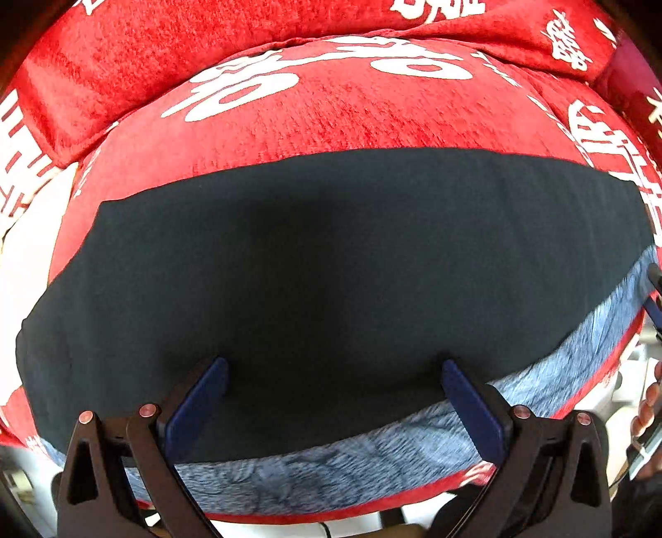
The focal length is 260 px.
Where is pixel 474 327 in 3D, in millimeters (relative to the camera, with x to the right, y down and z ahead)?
(69, 23, 108)

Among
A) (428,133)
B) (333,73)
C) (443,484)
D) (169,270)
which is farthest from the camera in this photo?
(333,73)

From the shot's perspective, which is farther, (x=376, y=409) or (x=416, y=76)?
(x=416, y=76)

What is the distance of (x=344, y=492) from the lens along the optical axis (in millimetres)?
91

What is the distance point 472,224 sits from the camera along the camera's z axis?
0.123 metres

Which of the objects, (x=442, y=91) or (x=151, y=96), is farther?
(x=151, y=96)

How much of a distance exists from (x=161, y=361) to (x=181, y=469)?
6.3 cm

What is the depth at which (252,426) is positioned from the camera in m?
0.100

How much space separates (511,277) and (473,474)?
0.353 feet

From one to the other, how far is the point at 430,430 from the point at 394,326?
0.179 feet

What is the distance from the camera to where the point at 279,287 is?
0.116m

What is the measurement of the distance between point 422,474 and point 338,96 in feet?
0.874

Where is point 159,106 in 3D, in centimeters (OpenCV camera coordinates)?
(-23.4, -23.4, 23.2)

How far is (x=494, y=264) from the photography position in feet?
0.382

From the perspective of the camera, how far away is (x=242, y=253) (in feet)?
0.398

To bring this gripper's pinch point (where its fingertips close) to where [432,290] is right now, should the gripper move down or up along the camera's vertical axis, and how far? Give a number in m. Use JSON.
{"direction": "up", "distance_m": 0.030}

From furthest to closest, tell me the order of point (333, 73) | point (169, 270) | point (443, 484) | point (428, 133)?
point (333, 73)
point (428, 133)
point (169, 270)
point (443, 484)

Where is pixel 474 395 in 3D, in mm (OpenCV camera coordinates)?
(52, 42, 75)

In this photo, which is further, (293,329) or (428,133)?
(428,133)

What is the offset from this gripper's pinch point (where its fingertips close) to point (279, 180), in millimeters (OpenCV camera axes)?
(-28, -89, 2)

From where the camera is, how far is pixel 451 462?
9.4cm

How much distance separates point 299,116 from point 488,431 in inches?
8.74

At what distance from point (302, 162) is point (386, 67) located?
184 mm

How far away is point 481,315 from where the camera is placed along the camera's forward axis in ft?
0.360

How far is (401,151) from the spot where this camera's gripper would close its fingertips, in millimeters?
120

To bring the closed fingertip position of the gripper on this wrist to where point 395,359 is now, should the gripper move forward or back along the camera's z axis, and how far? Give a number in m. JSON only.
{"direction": "back", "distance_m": 0.024}

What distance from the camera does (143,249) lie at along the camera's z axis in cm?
12.5
